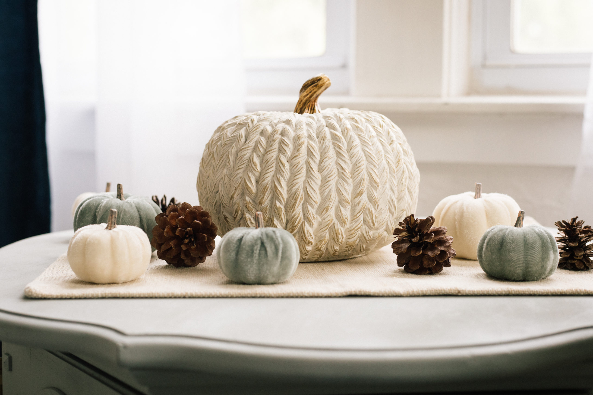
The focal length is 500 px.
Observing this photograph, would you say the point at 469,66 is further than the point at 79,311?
Yes

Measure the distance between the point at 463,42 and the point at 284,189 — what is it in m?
1.01

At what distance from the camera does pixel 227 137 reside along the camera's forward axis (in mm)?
740

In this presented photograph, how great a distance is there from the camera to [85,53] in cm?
164

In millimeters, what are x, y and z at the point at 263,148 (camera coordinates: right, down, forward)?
(-47, -69, 698)

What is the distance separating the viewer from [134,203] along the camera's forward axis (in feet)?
2.43

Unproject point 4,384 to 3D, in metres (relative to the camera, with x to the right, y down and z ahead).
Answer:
(-0.38, 0.25, 0.66)

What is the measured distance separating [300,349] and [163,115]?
1.15 meters

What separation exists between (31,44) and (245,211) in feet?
3.89

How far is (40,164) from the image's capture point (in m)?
1.54

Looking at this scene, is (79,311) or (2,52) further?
(2,52)

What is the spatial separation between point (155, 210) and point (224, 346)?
38 cm

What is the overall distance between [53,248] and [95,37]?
1037mm

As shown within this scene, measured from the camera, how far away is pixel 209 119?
1.42 metres

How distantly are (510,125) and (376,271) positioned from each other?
32.7 inches

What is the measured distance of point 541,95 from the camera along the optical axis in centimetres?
143

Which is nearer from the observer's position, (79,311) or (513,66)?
(79,311)

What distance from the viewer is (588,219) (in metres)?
1.22

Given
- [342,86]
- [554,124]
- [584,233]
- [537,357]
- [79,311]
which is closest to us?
[537,357]

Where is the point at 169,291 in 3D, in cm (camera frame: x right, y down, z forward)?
(-14, 11, 57)

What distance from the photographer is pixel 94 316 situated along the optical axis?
50cm

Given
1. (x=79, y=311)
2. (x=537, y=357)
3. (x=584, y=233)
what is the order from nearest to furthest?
(x=537, y=357)
(x=79, y=311)
(x=584, y=233)

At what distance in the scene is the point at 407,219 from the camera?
67cm
